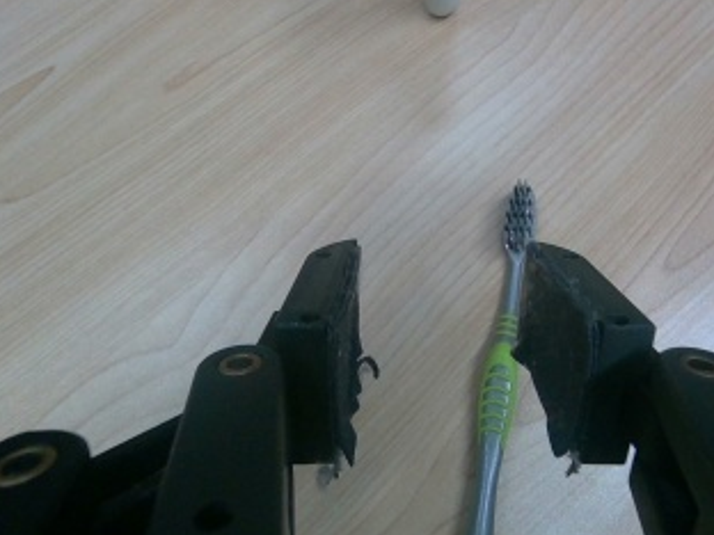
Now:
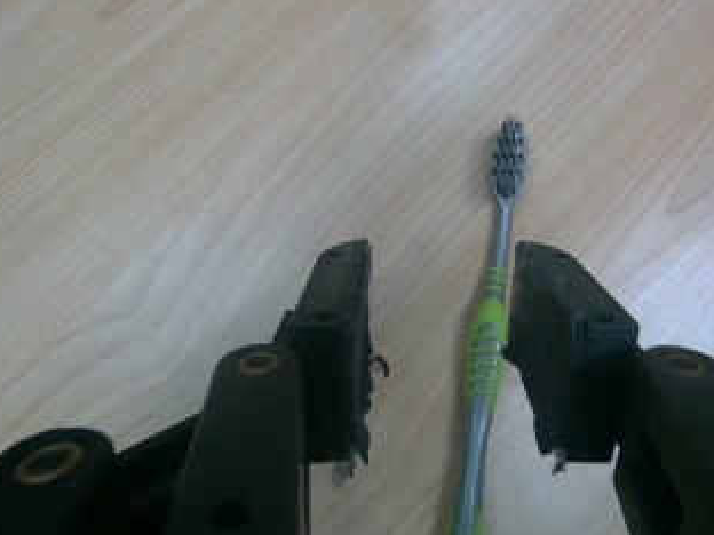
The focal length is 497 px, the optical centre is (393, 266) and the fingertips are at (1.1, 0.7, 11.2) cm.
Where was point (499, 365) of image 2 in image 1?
[510, 403]
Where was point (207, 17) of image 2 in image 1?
[258, 90]
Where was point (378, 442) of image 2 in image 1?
[393, 477]
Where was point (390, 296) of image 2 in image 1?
[409, 338]
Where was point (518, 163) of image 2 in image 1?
[528, 222]
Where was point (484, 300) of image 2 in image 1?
[496, 344]
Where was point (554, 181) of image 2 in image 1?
[561, 240]
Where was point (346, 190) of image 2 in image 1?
[373, 242]
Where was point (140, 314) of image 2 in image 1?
[179, 347]
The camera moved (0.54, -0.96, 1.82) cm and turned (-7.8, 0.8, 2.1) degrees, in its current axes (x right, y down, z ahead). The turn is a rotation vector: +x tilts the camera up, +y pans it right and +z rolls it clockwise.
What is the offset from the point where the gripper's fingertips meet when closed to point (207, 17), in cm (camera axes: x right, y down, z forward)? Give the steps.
Same point in image 1: (258, 90)
Lens distortion: small
With the camera's turn undone = (258, 90) rotated by (7.8, -0.8, -2.1) degrees = (234, 14)
Shift in x = 234 - 207 = 27 px
Pixels from centre = 234 - 393 = -159 px
Depth = (focal length * move right - pixels from centre * move ahead) / shift = (497 * 0.54 - (-159) * 1.82) / 27 = (268.38 - (-289.38)) / 27 = 557.76 / 27 = 20.7 cm
Right of the camera: about -7.8 cm
Down from the camera: about -10.6 cm
From the fingertips = (right, down, depth) - fingertips = (-7.8, -10.6, 20.7) - (1.1, 0.7, 11.2) = (-8.9, -11.3, 9.5) cm
Between the fingers? no
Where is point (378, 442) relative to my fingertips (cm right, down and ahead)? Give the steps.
Same point in image 1: (393, 477)
Lens distortion: small
With the camera's turn undone = (393, 477) rotated by (7.8, -0.8, -2.1) degrees = (392, 401)
Shift in y = 401 - 442 = -41 px
Pixels from centre = 401 - 266 = 135 px
Depth = (focal length * move down - pixels from centre * move ahead) / shift = (497 * (-0.96) - 135 * 1.82) / (-41) = (-477.12 - 245.7) / (-41) = -722.82 / (-41) = 17.6 cm
Right of the camera = (x - centre x) * depth / focal length = (378 - 393) * 17.6 / 497 = -0.5 cm
Down from the camera = (y - centre y) * depth / focal length = (442 - 266) * 17.6 / 497 = 6.2 cm
From the fingertips = (right, down, depth) - fingertips = (-0.5, 6.2, 17.6) - (1.1, 0.7, 11.2) = (-1.6, 5.5, 6.4) cm
Between the fingers? no
